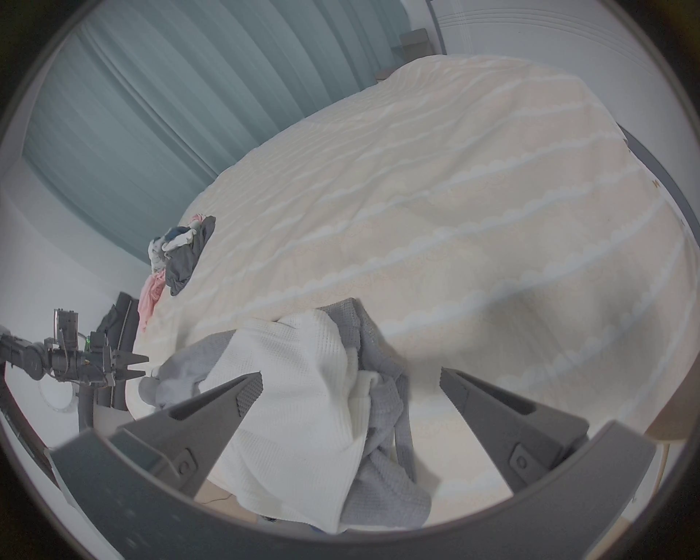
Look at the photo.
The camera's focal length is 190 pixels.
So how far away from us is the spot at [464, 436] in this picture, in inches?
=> approx. 4.3 in
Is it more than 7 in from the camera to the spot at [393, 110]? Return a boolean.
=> true
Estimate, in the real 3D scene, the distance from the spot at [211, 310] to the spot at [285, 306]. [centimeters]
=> approx. 20.7 cm
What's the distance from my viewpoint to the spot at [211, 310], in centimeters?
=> approx. 32.3 cm
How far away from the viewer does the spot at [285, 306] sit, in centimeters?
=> approx. 24.4 cm
